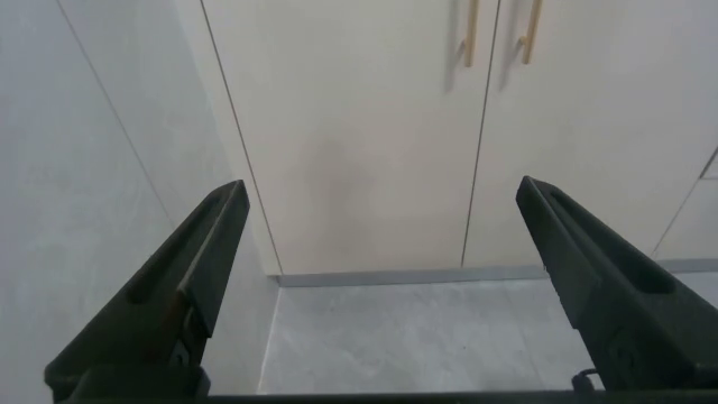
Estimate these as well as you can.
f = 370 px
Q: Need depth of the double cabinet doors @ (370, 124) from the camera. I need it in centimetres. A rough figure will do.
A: Approx. 60 centimetres.
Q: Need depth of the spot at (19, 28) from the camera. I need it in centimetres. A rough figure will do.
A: Approx. 27 centimetres.
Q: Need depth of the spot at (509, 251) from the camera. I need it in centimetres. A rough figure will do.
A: Approx. 78 centimetres.
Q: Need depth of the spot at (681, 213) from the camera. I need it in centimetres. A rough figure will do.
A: Approx. 72 centimetres.
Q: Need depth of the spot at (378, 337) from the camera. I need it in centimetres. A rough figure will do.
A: Approx. 80 centimetres.
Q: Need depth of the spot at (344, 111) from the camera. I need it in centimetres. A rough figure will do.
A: Approx. 58 centimetres.
